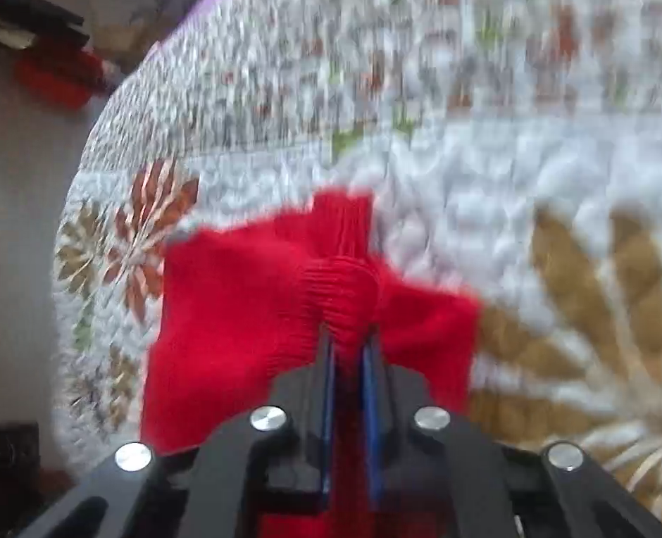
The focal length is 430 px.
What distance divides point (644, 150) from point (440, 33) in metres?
0.105

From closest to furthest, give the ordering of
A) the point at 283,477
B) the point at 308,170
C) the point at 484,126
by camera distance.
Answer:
the point at 283,477
the point at 484,126
the point at 308,170

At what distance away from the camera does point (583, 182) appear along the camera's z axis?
0.427ft

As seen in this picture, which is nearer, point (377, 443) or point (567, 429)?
point (377, 443)

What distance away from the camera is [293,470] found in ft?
0.239

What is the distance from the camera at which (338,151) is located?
0.208 meters

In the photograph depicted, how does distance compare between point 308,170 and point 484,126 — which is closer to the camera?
point 484,126

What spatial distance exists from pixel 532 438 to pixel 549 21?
0.160 meters

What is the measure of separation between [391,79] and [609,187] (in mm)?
113

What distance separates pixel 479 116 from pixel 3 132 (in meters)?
2.170

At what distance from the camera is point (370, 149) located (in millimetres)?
194

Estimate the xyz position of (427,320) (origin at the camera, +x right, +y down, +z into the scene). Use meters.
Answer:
(0.033, 0.018, 0.146)

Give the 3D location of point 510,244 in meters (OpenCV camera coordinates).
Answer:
(0.065, -0.008, 0.146)

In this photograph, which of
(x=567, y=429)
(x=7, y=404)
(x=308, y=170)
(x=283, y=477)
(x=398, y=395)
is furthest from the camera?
(x=7, y=404)

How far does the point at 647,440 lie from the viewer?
0.103 meters

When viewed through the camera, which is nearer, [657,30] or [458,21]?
[657,30]

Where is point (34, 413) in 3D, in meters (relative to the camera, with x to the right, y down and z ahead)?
(-1.531, 0.774, 1.766)

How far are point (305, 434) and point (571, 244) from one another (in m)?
0.108

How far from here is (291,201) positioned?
0.225 metres

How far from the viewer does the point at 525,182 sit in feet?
0.478

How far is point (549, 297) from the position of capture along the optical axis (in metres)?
0.134

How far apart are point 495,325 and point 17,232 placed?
7.181 ft

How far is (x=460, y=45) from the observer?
0.164m
